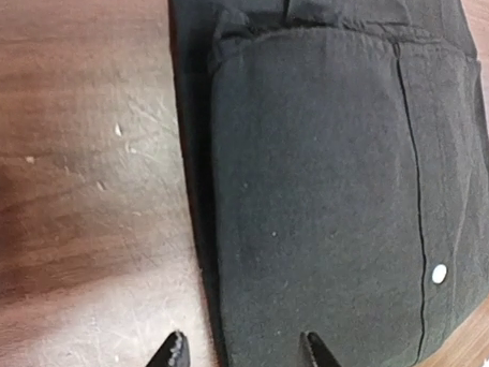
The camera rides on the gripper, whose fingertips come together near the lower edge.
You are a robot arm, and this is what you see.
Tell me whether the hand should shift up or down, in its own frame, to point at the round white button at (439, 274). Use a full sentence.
To aim directly at the round white button at (439, 274), the end effector must shift, in its own frame, down.
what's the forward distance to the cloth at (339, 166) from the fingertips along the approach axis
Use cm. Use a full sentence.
The remaining forward travel before the fingers are even with the cloth at (339, 166) is 8.5 centimeters.
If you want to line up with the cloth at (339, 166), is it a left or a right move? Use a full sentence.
Relative to the end effector, the cloth at (339, 166) falls on the right.
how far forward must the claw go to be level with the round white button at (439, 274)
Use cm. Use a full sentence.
The forward offset of the round white button at (439, 274) from the gripper's fingertips along the approach axis is 8.6 centimeters.
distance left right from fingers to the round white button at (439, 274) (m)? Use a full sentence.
The off-center distance of the round white button at (439, 274) from the gripper centerline is 0.122 meters to the right.
